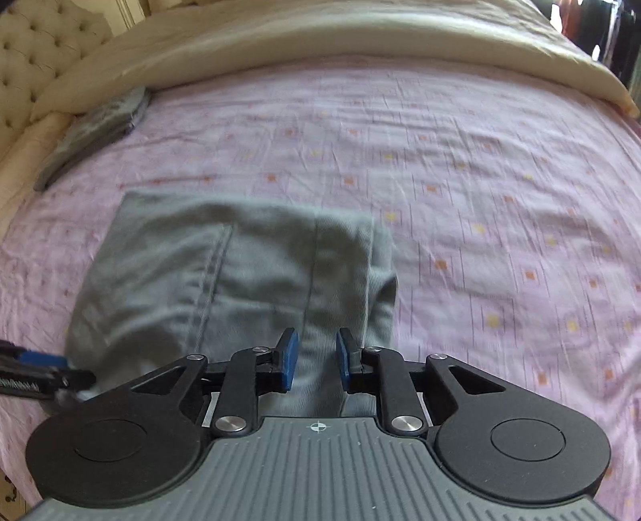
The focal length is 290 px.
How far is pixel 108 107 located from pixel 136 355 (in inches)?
25.79

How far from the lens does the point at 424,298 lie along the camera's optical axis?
0.21 metres

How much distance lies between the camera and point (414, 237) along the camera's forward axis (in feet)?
0.78

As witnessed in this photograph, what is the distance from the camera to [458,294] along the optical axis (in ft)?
0.67

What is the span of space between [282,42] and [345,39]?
0.12m

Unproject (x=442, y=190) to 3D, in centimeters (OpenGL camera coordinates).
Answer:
(12.1, 7.5, -26.4)

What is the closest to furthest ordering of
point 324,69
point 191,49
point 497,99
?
point 497,99 → point 324,69 → point 191,49

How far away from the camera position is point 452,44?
0.41 meters

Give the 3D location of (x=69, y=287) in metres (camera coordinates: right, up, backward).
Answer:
(-0.293, -0.023, -0.263)

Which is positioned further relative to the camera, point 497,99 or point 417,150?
point 497,99

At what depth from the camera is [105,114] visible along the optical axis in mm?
482

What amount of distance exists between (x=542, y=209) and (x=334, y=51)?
0.47 m

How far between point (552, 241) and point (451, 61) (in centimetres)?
44.5

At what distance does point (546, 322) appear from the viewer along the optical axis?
0.18m

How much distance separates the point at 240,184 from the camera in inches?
12.03

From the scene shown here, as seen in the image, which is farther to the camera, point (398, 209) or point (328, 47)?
point (328, 47)

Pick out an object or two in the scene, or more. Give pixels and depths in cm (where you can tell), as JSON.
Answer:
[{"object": "folded grey cloth", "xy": [95, 129], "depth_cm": 43.7}, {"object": "pink bedsheet", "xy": [460, 168], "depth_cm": 27.7}, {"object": "cream blanket", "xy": [320, 41], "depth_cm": 46.0}, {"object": "cream tufted headboard", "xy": [35, 47]}]

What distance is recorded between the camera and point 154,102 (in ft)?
1.73
